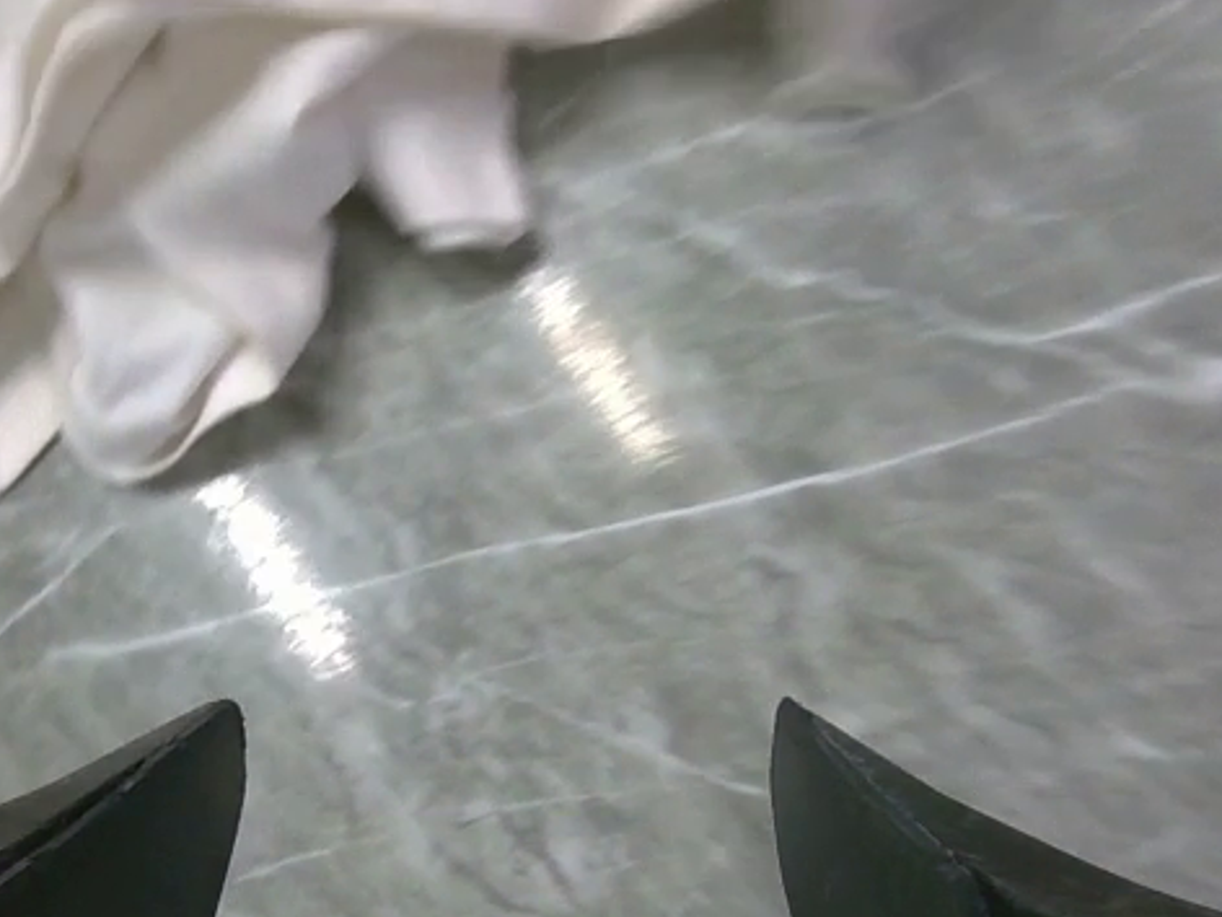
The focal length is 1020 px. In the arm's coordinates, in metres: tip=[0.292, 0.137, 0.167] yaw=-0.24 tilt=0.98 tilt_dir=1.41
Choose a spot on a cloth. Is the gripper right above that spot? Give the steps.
Cloth: at (71, 244)
Spot straight below the gripper: (584, 719)
Offset right in the image ~ -0.144 m
Offset up in the image ~ 0.134 m
Image right, in the arm's axes = (cos(yaw), sin(yaw)) = (cos(-0.24), sin(-0.24)) = (0.971, -0.238)
Image up, in the arm's axes = (-sin(yaw), cos(yaw)) = (0.238, 0.971)
Move = offset right * image right + offset up * image up = -0.144 * (0.971, -0.238) + 0.134 * (0.238, 0.971) = (-0.108, 0.164) m
Target = tip + move = (0.292, 0.137) + (-0.108, 0.164) = (0.184, 0.301) m
Distance to move = sqrt((-0.108)**2 + 0.164**2) = 0.196 m
Lined up (within 0.02 m)? 0.196 >= 0.02, so no
